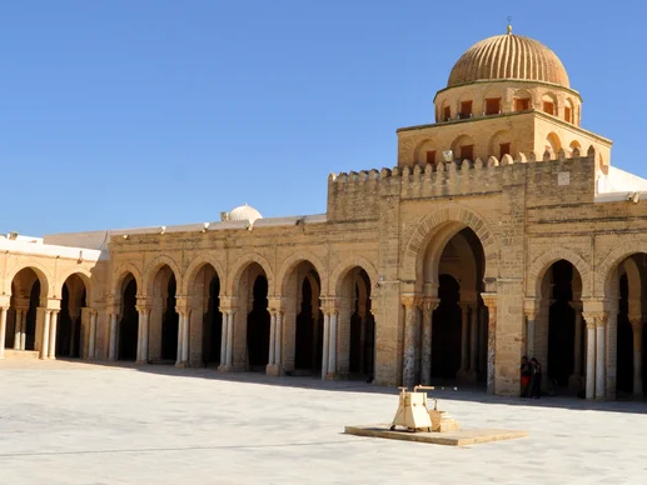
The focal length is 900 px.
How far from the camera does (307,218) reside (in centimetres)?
2716

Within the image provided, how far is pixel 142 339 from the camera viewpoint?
31.4m

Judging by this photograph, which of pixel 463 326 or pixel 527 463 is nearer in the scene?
pixel 527 463

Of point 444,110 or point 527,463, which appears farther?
point 444,110

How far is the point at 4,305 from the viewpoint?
2970cm

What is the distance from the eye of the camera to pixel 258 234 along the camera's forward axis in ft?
92.8

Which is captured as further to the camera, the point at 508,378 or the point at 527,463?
the point at 508,378

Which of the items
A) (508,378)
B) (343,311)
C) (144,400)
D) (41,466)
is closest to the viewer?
(41,466)

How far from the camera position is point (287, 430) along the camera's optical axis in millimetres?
13318

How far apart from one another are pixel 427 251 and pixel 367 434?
12.5m

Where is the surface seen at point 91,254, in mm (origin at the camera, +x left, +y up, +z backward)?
(8366, -430, -32769)

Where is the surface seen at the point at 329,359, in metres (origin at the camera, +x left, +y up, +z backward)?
(-0.18, -3.39, -26.16)

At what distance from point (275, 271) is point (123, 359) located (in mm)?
10141

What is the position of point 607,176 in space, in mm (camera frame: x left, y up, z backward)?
(-7364, 1703, -23231)

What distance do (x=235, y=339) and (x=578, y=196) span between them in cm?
1238

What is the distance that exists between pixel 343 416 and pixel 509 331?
306 inches

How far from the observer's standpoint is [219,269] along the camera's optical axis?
2915 centimetres

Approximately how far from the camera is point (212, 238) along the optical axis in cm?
2952

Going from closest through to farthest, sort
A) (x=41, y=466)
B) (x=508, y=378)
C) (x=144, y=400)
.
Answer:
1. (x=41, y=466)
2. (x=144, y=400)
3. (x=508, y=378)

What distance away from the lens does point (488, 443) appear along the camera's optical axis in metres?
12.1

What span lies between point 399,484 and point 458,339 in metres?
21.8

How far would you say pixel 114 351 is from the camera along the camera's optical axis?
1281 inches

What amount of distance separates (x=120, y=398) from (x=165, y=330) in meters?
17.5
